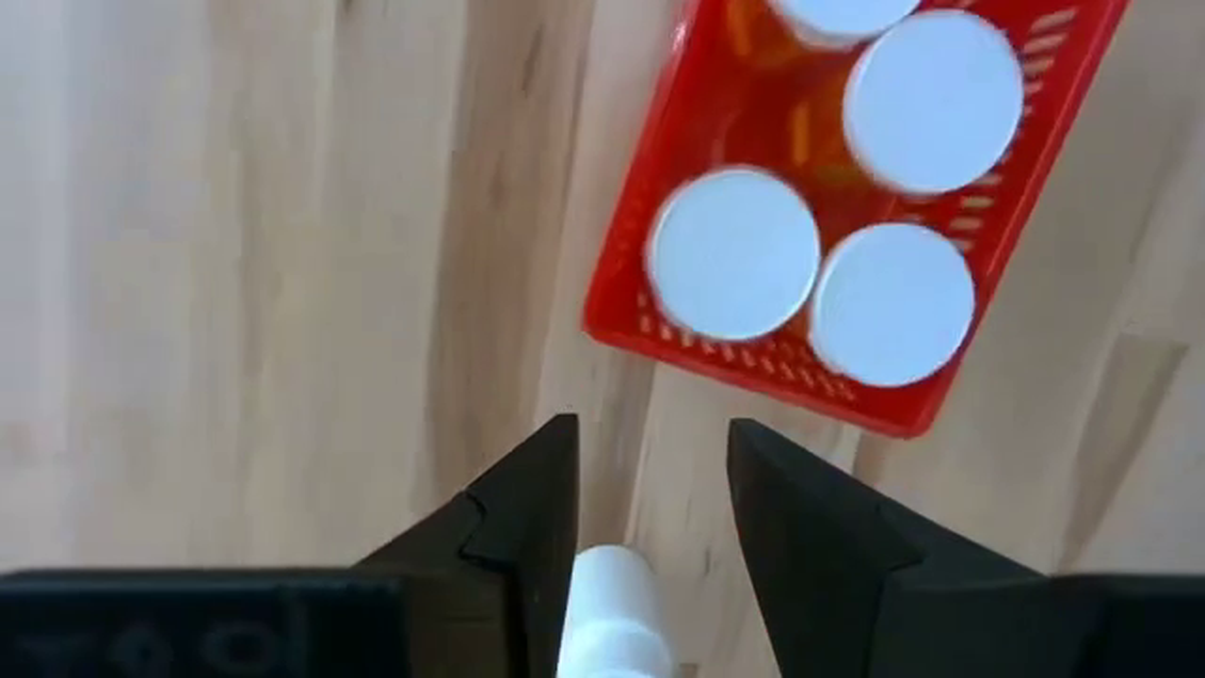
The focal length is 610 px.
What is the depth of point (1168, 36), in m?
0.22
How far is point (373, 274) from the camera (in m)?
0.23
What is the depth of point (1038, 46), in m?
0.18
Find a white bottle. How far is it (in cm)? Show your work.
Pixel: (893, 300)
Edge pixels: (866, 382), (921, 226)
Size in the image = sqrt((921 - 866)^2 + (382 - 226)^2) = 165 px
True size ≈ 4.4 cm
Distance from the camera = focal length * true size / size in the image = 610 * 4.4 / 165 = 16.3 cm
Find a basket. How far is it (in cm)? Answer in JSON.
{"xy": [688, 125], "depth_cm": 17.7}
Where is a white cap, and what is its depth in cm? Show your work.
Pixel: (934, 91)
Edge pixels: (844, 101), (1021, 101)
Size in the image = 1021 - 844 = 177 px
True size ≈ 4.7 cm
Distance from the camera = focal length * true size / size in the image = 610 * 4.7 / 177 = 16.2 cm
